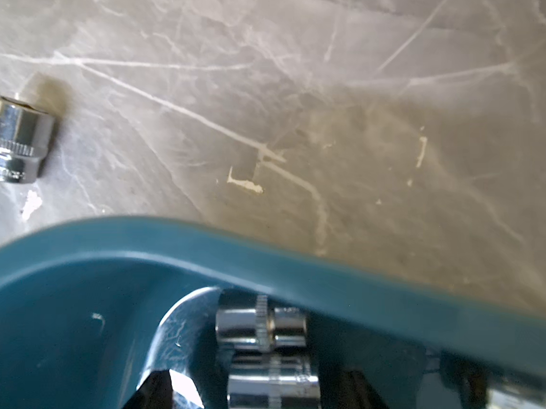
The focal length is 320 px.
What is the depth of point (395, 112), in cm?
10.3
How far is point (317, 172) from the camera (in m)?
0.106
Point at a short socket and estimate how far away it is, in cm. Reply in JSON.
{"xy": [17, 126], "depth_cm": 10.8}
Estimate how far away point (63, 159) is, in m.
0.125
